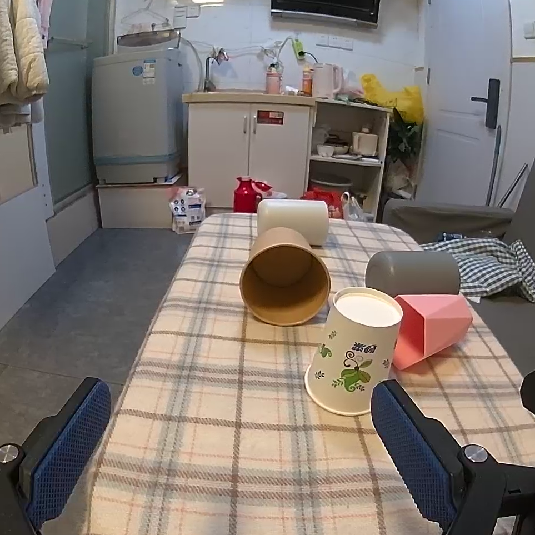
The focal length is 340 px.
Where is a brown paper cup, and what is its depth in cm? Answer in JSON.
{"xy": [285, 277], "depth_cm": 40.7}
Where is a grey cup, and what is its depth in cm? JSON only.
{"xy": [413, 273], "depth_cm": 33.5}
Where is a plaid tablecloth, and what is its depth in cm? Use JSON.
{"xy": [231, 441], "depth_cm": 22.3}
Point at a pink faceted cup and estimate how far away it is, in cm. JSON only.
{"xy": [431, 330], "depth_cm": 26.0}
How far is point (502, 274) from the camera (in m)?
0.788
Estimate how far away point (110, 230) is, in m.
1.982
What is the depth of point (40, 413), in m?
0.786
